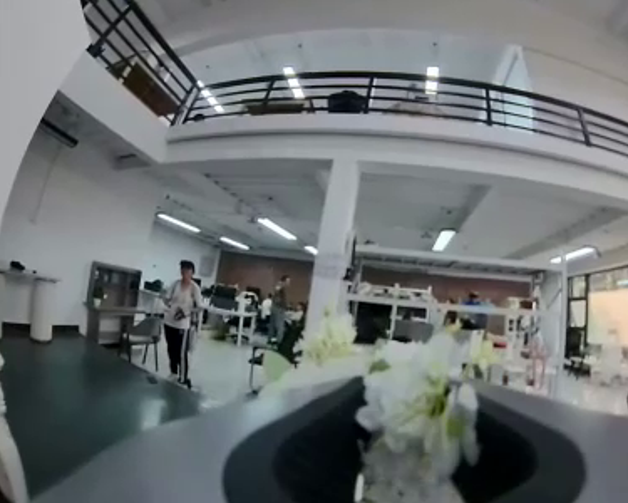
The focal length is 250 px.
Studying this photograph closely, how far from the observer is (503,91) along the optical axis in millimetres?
2056

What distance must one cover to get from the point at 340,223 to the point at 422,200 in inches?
67.92

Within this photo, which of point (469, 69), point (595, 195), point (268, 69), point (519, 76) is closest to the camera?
point (595, 195)

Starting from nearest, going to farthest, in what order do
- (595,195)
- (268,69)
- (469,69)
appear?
(595,195) → (469,69) → (268,69)

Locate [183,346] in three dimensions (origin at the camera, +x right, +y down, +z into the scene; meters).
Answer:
(-1.664, 1.134, 3.065)

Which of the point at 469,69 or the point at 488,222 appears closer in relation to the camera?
the point at 488,222

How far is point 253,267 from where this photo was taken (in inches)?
262.12

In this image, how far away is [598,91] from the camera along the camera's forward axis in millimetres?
1749

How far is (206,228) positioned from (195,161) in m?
3.222

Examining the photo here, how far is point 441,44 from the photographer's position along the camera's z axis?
393.5cm

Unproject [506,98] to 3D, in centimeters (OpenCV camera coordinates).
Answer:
(216.3, -192.5, 216.3)

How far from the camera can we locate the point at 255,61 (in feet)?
18.112

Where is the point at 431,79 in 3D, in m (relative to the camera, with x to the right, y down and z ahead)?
(1.224, -2.035, 2.382)

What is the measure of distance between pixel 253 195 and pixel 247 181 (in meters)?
0.483

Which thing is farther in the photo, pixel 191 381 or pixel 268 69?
pixel 268 69

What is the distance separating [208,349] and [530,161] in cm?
601.6

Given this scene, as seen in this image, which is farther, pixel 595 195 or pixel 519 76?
pixel 519 76

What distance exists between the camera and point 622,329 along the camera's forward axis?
8.297ft

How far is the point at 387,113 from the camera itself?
2.516 m

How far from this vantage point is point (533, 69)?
2149mm

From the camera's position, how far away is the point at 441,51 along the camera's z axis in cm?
406.1

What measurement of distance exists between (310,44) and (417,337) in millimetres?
6275

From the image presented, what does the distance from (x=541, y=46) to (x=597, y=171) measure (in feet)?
8.075
